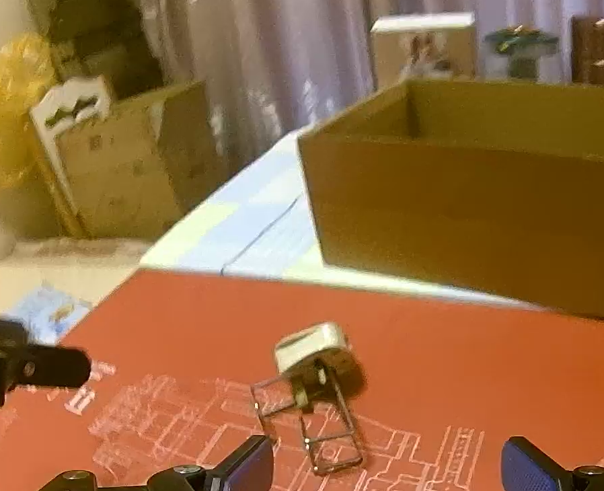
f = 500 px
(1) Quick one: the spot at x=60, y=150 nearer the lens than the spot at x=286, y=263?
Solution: no
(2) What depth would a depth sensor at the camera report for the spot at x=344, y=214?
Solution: 0.425m
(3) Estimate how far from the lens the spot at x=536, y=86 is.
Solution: 0.462m
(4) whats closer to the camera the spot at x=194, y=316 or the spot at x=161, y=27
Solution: the spot at x=194, y=316
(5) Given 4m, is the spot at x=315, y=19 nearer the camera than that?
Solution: yes
